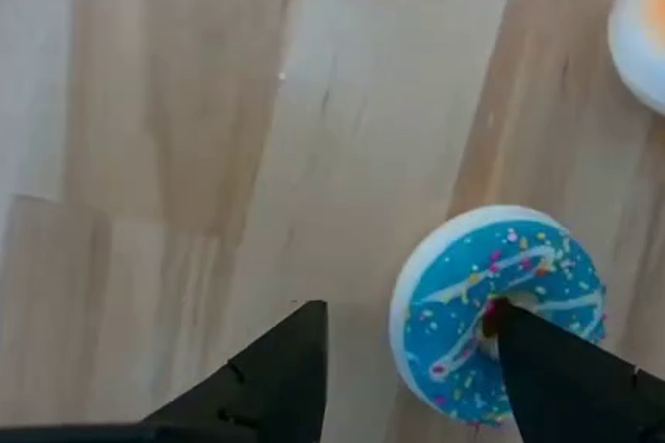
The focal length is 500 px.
### To drop the blue mini donut out of the shot soonest, which way should the camera pan, right or left?
left

### To drop the blue mini donut out of the shot soonest, which way should the camera pan, right or left?
left

